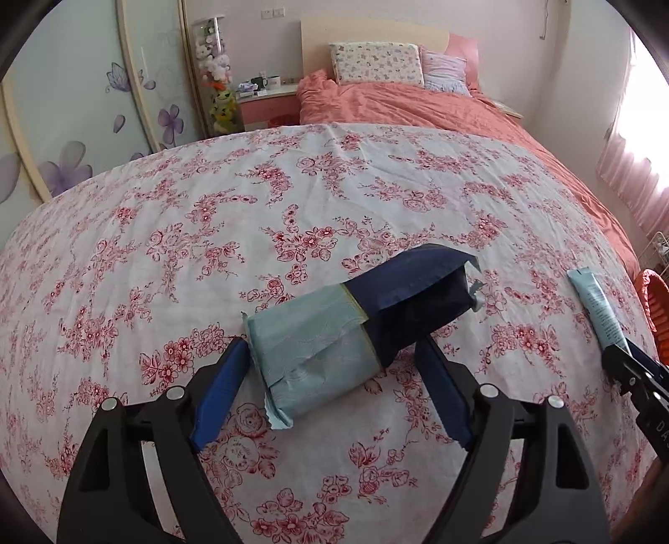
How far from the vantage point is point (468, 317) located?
0.424ft

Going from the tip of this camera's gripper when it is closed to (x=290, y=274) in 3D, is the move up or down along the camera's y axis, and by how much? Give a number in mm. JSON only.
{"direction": "up", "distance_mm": 34}

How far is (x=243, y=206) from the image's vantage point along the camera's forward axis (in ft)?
0.618

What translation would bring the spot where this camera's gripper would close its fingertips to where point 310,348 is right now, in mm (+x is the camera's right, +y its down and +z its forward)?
(-8, -7, -36)

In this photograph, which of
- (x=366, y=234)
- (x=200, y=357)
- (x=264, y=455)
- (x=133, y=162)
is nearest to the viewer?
(x=264, y=455)

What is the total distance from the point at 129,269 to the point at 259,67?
2.104 metres

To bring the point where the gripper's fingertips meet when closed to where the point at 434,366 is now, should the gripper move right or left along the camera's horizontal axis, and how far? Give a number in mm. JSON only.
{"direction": "right", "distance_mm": 39}

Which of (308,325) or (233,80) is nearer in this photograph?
(308,325)

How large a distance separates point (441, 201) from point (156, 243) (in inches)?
9.05

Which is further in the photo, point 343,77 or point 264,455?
point 343,77

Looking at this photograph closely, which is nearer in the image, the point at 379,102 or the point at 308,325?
the point at 308,325

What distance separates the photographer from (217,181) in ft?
0.701

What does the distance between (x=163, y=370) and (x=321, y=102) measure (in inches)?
53.60

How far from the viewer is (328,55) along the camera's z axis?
1.372m

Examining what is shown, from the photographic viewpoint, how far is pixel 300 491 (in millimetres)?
79

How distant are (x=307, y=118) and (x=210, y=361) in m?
1.252

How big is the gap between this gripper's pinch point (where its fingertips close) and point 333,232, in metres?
0.073

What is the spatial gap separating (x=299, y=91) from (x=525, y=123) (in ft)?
8.262

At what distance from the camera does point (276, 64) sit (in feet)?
4.823

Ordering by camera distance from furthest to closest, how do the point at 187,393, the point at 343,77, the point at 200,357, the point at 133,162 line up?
the point at 343,77 → the point at 133,162 → the point at 200,357 → the point at 187,393

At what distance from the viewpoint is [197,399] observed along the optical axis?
68mm

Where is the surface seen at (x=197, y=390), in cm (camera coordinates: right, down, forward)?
(-4.6, 4.0, 7.3)

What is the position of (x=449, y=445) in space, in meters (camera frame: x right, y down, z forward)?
(0.053, 0.078, 0.089)

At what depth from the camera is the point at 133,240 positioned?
0.559 ft

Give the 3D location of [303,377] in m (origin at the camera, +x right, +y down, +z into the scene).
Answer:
(-0.011, 0.040, 0.093)

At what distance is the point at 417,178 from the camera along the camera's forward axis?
0.211 meters

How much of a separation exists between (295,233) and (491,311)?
0.436ft
